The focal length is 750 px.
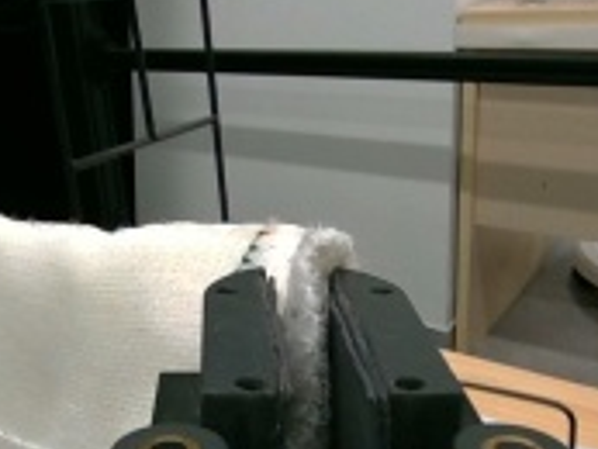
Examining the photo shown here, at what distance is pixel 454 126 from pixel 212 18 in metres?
0.592

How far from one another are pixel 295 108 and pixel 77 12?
1.629ft

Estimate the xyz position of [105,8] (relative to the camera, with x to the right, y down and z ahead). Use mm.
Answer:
(-416, -460, 1610)

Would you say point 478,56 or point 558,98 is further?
point 558,98

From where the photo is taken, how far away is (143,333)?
123mm

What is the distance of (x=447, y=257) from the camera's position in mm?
1587

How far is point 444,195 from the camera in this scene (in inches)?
60.92

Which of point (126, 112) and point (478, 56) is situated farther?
point (126, 112)

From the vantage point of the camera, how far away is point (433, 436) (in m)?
0.075

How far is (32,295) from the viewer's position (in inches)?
6.07

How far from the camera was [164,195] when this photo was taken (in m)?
1.956

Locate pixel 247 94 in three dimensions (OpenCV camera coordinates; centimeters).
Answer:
(-12.1, -29.1, 172.3)

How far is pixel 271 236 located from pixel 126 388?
0.040 metres

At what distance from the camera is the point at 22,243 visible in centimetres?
15.9

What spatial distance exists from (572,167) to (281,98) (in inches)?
24.13

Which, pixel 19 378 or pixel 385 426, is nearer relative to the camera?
pixel 385 426

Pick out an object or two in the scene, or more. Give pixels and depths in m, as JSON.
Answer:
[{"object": "cloth", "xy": [57, 371], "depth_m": 0.145}]

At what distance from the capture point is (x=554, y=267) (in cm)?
210.5
